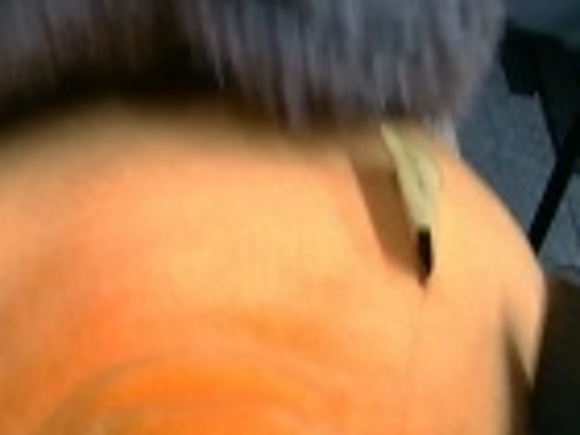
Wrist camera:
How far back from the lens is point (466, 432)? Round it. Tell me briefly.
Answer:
Depth: 0.09 metres.
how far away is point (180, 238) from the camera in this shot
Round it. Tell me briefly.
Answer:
It's roughly 0.10 metres from the lens.
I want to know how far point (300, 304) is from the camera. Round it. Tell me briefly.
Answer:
It's about 0.10 metres away.
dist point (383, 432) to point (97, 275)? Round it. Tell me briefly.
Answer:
They're about 0.04 metres apart.
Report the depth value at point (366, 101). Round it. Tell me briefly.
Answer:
0.12 metres from the camera.
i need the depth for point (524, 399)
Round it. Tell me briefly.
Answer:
About 0.10 metres.
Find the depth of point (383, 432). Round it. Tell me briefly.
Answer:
Around 0.10 metres.
